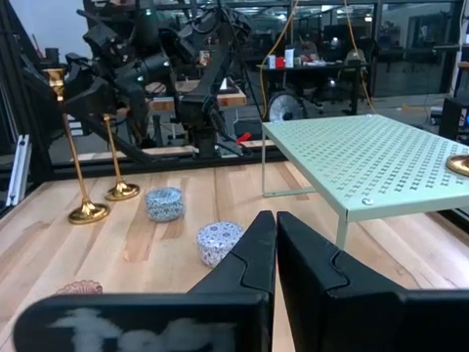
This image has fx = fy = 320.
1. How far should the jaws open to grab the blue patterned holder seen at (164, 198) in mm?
58 millimeters
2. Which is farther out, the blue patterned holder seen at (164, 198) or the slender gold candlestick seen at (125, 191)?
the slender gold candlestick
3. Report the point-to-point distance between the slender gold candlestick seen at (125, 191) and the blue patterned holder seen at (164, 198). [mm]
156 millimeters
